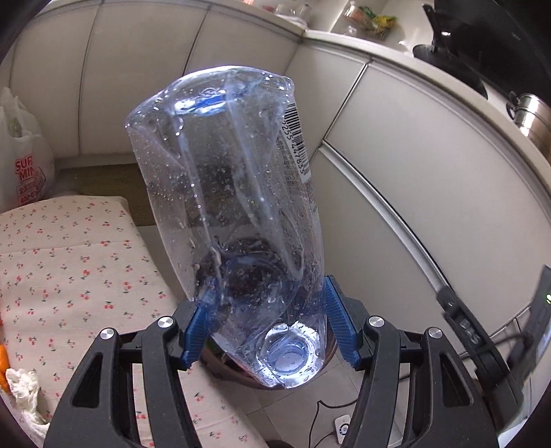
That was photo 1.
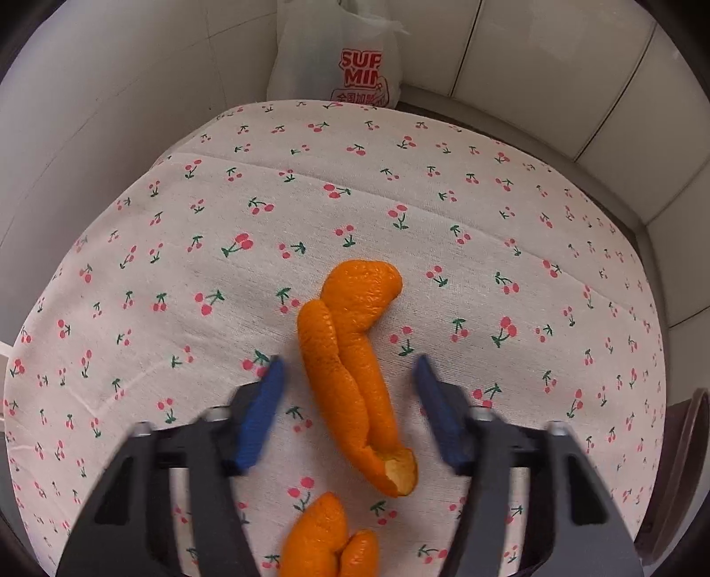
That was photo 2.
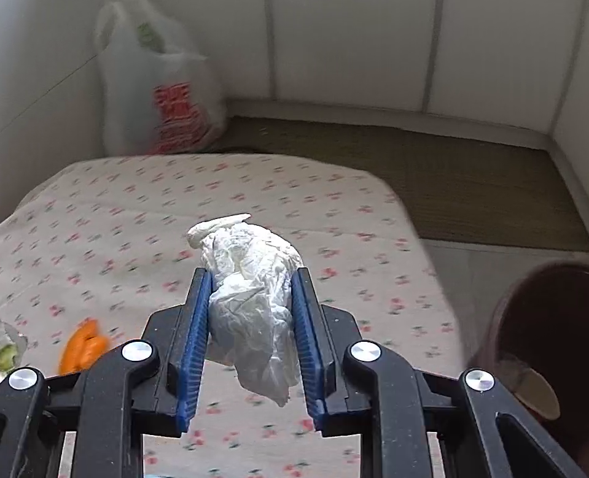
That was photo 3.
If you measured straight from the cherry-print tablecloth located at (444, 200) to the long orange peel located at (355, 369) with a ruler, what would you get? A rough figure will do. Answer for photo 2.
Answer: approx 12 centimetres
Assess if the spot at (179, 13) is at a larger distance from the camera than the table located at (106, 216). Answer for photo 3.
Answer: Yes
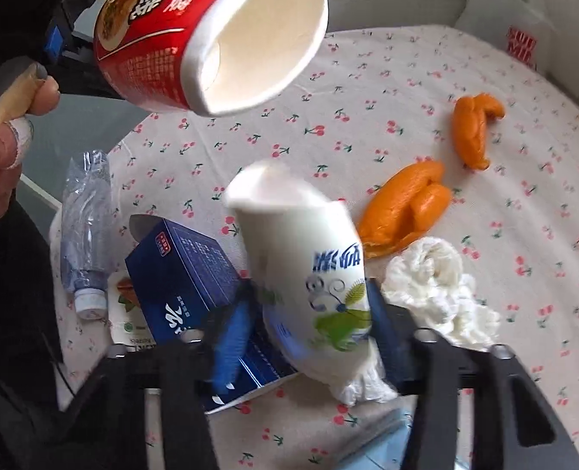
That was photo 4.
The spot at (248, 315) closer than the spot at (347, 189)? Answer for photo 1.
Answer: Yes
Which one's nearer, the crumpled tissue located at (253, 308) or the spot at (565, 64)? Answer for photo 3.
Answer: The crumpled tissue located at (253, 308) is nearer the lens.
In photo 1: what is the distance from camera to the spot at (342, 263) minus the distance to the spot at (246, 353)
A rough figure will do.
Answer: Depth difference is 49 centimetres.
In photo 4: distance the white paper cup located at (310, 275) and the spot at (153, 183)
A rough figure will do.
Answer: The distance is about 21 centimetres.
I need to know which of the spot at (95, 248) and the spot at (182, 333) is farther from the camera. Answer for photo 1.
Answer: The spot at (95, 248) is farther.
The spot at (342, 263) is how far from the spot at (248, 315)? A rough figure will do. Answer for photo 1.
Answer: Around 55 centimetres, point to point.
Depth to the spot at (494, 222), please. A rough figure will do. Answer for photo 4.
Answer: I'd estimate 15 centimetres.
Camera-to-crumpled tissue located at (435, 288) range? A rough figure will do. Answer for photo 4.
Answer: The crumpled tissue located at (435, 288) sits about 11 centimetres away.
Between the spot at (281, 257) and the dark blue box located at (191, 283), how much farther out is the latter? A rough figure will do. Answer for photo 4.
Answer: I'd say 3 centimetres.
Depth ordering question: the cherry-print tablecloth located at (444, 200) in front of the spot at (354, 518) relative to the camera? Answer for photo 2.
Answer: No
